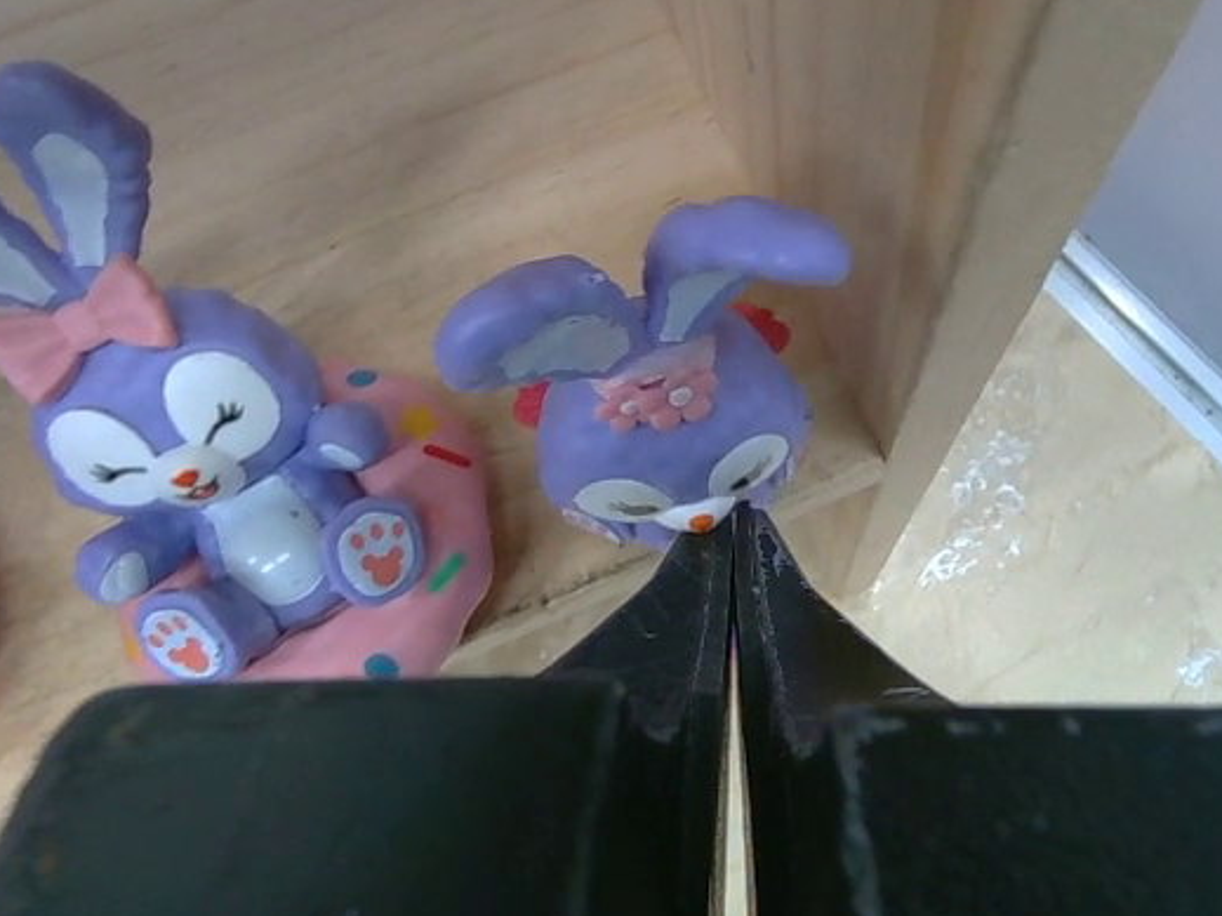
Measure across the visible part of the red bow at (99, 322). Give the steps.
Actual size ≈ 2.1 cm
Edge pixels: (1, 369), (161, 293)
Size in the image = sqrt((161 - 1)^2 + (369 - 293)^2) = 177 px
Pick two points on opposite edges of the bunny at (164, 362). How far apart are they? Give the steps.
Actual size ≈ 8.2 cm
Edge pixels: (21, 63), (292, 630)
Size in the image = sqrt((292 - 21)^2 + (630 - 63)^2) = 628 px
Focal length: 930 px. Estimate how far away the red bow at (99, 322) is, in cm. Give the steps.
Depth = focal length * actual size / size in the image = 930 * 2.1 / 177 = 11.0 cm
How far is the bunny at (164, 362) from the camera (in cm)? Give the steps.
Depth = focal length * actual size / size in the image = 930 * 8.2 / 628 = 12.1 cm
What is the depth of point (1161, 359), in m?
0.406
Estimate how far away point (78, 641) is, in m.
0.159
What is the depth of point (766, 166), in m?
0.157
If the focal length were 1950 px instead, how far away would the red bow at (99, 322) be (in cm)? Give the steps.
Depth = focal length * actual size / size in the image = 1950 * 2.1 / 177 = 23.1 cm
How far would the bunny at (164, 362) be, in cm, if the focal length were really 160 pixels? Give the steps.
Depth = focal length * actual size / size in the image = 160 * 8.2 / 628 = 2.1 cm
